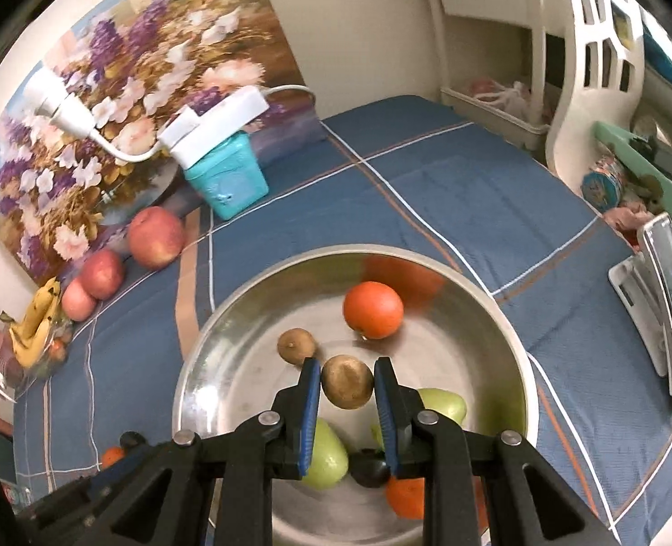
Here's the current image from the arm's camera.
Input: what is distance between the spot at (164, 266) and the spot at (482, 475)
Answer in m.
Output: 0.35 meters
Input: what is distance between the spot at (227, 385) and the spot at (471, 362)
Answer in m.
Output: 0.17 meters
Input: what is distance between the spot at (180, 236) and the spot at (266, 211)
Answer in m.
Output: 0.11 meters
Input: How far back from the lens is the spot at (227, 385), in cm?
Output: 19 centimeters
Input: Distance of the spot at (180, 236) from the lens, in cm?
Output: 30 centimeters
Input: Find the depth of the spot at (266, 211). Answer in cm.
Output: 29 centimeters
